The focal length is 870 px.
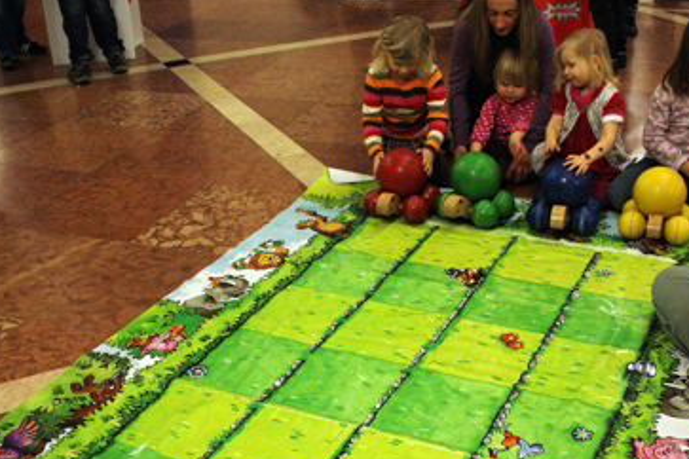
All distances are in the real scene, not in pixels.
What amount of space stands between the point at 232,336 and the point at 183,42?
5022 mm

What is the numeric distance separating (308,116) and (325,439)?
133 inches

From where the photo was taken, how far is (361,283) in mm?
3848

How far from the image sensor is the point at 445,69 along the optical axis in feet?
21.5

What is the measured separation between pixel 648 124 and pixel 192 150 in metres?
2.74

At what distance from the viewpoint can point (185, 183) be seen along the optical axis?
16.5ft

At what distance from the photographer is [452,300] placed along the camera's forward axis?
12.1 ft

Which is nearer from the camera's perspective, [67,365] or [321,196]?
[67,365]

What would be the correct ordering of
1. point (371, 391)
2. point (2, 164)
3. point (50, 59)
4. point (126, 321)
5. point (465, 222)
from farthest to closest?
1. point (50, 59)
2. point (2, 164)
3. point (465, 222)
4. point (126, 321)
5. point (371, 391)

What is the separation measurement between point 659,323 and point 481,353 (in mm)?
764

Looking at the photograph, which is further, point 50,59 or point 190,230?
point 50,59

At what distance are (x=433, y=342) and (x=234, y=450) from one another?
93 centimetres

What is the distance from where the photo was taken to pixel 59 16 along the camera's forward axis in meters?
7.14

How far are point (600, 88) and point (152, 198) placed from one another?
2441mm

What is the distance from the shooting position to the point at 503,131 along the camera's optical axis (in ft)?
15.8

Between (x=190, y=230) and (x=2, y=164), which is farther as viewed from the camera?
(x=2, y=164)

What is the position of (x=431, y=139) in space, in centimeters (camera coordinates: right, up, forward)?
(45, 46, 447)

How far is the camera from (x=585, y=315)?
3499 mm

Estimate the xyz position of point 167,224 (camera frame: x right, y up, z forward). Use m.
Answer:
(-0.90, 0.02, 4.52)

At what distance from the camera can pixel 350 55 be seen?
7.24 metres

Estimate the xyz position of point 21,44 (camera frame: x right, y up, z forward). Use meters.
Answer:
(-2.74, 1.57, 7.71)

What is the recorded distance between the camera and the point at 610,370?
3145mm

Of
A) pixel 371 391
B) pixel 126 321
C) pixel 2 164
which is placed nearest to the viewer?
pixel 371 391
